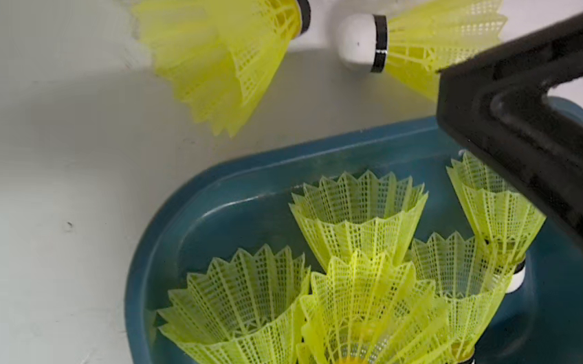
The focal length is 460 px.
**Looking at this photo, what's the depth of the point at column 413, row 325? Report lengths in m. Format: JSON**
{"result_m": 0.194}

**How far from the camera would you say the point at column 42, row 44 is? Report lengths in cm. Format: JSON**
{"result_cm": 21.1}

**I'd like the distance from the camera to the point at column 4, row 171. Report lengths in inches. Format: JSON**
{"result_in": 8.2}

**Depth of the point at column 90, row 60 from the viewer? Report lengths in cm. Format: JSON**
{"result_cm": 21.6}

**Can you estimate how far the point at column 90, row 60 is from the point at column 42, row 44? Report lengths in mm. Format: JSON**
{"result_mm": 17}

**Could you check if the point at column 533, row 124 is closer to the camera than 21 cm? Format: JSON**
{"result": true}

